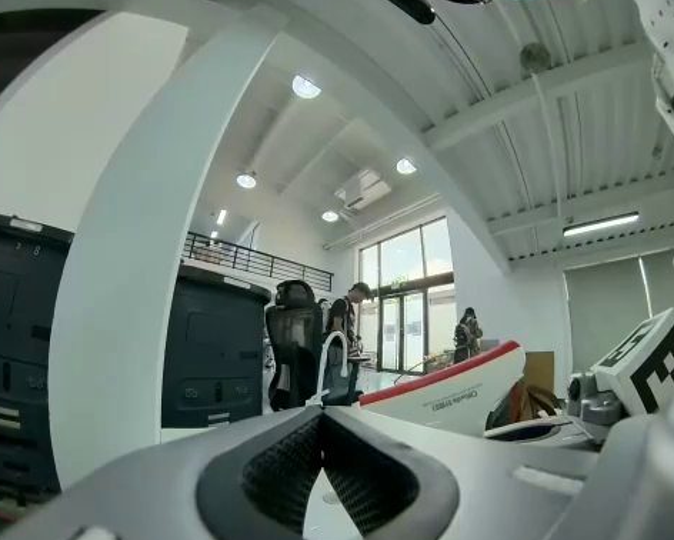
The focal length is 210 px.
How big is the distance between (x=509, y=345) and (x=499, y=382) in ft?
0.119

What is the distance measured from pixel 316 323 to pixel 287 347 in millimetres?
255

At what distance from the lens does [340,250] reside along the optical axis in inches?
311.02

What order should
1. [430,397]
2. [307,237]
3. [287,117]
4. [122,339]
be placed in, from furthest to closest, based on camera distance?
[307,237], [287,117], [122,339], [430,397]

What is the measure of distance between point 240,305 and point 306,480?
2.997 feet

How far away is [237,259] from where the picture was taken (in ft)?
18.082

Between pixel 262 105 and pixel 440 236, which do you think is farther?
pixel 440 236

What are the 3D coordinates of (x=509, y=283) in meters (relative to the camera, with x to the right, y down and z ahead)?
(3.647, 0.181, 3.960)

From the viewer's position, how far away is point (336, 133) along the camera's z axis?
471.9 cm

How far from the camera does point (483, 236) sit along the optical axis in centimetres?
286.9

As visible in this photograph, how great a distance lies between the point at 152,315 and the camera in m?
0.301

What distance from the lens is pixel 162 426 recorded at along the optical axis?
489mm

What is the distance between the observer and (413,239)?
20.136ft

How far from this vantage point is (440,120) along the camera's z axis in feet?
5.376

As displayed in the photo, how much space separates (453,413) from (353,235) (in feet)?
22.973

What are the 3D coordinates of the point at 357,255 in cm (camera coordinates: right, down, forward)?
(70.6, -52.0, 740.8)

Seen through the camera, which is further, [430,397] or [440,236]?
[440,236]
